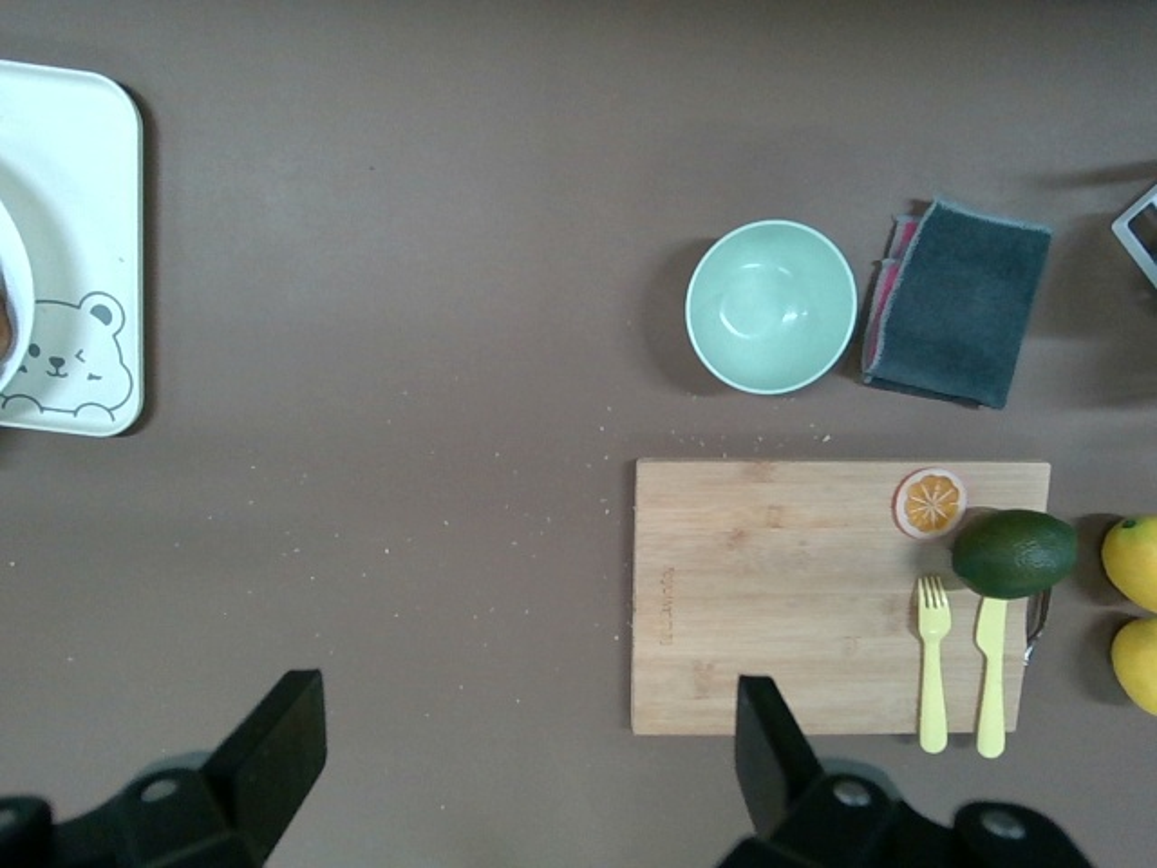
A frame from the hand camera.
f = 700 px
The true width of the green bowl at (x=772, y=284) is 11.7 centimetres.
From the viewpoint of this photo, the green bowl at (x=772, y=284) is 51.4 centimetres away.
